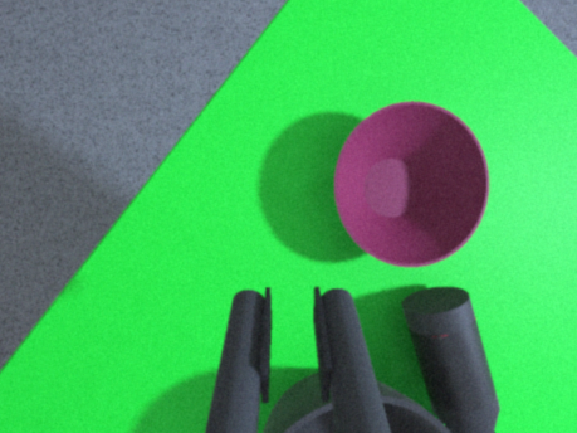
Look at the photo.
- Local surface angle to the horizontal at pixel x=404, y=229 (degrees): 44
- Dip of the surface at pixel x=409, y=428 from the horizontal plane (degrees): 74
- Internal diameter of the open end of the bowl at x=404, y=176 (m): 0.101
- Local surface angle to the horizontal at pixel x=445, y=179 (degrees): 46
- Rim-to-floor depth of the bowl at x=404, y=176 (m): 0.033
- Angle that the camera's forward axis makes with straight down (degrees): 8
